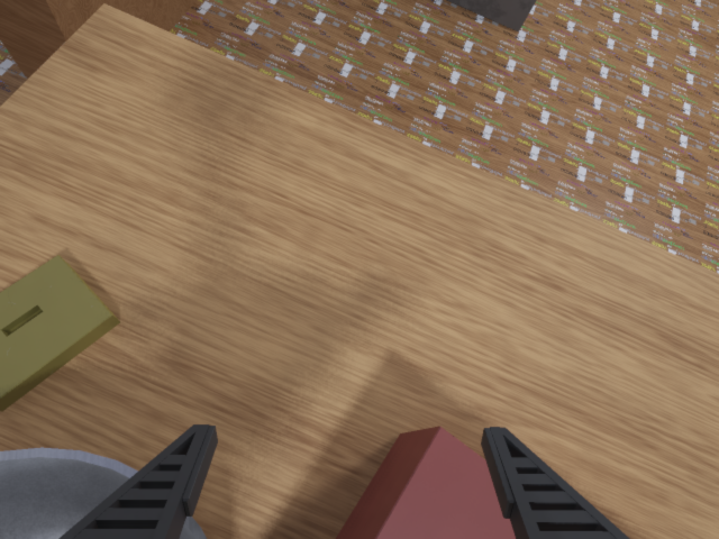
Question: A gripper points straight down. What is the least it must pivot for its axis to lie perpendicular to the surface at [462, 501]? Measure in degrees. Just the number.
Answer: 0

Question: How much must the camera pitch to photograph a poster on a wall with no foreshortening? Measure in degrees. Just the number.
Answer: 66

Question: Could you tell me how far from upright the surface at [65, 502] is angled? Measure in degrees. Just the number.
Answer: 40

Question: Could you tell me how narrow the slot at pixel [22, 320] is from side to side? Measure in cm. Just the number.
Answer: 0.5

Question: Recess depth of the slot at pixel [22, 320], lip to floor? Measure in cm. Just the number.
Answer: 0.5

